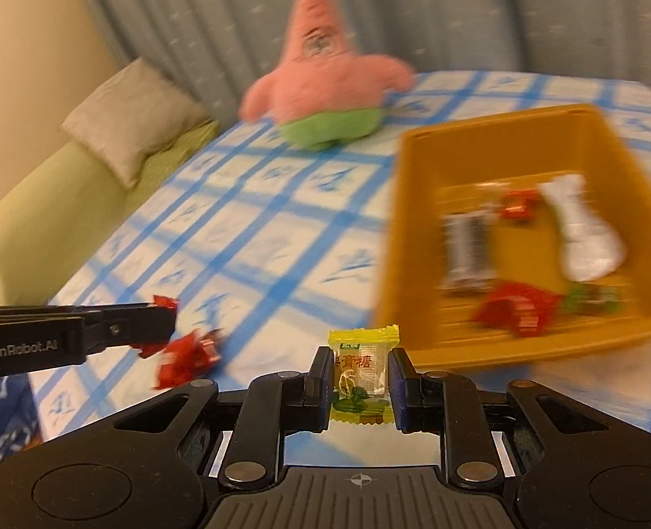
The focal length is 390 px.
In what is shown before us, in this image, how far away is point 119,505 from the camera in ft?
0.148

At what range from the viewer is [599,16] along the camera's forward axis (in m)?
0.453

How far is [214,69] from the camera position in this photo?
1.221 metres

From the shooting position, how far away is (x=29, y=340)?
10.9 cm

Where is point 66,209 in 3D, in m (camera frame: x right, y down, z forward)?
(-0.949, -0.196, 1.214)

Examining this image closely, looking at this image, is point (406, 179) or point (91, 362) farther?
point (91, 362)

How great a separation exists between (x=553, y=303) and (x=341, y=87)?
0.392 m

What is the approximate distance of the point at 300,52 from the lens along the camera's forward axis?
504 mm

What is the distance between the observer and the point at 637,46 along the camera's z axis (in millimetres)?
424

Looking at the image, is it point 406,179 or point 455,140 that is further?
point 455,140

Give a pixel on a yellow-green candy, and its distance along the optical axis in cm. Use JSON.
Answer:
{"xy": [362, 375], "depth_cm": 13.7}

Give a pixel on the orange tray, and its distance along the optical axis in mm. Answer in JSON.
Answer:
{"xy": [530, 347], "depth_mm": 189}

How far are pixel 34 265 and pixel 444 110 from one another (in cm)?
138.4

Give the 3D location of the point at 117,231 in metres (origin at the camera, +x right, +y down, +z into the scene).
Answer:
(-0.404, -0.063, 0.690)

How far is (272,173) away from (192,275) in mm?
202

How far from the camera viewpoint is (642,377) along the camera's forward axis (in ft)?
0.641

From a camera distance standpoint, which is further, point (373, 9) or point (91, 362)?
point (373, 9)

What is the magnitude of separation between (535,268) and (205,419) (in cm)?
29.4

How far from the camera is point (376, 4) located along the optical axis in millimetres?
731
